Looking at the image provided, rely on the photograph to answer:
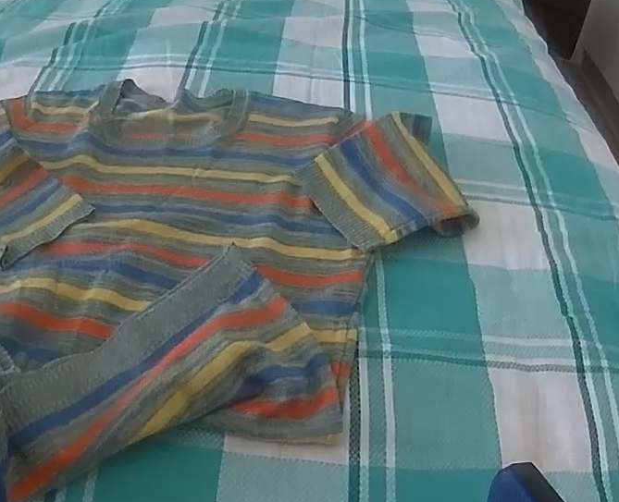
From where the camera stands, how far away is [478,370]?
14.99 inches

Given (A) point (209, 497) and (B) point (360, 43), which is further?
(B) point (360, 43)

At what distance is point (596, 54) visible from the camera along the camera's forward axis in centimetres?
186.2

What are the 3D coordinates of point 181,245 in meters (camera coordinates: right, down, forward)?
(-0.097, -0.005, 0.428)

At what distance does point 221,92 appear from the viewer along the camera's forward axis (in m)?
0.569

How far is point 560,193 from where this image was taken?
20.47 inches

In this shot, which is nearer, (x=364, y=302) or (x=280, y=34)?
(x=364, y=302)

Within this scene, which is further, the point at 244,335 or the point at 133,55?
the point at 133,55

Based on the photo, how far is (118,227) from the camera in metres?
0.429

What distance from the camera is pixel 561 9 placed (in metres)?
1.566

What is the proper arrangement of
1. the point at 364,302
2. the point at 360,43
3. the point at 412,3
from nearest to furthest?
the point at 364,302, the point at 360,43, the point at 412,3

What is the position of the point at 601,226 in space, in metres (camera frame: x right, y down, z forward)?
(0.283, -0.029, 0.498)

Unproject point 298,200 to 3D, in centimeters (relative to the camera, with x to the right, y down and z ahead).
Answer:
(-0.9, -4.3, 47.9)

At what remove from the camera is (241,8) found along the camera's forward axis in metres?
0.737

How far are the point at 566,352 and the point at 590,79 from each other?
6.185 feet

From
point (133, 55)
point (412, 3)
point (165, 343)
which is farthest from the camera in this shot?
point (412, 3)

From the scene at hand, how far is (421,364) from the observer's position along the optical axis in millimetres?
379

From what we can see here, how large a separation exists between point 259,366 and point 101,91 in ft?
1.239

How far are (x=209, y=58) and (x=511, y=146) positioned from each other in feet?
1.141

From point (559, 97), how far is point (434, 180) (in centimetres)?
31.9

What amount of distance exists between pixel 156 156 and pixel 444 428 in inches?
13.35

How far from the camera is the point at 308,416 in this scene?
1.090 feet

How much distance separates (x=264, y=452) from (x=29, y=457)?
0.453ft
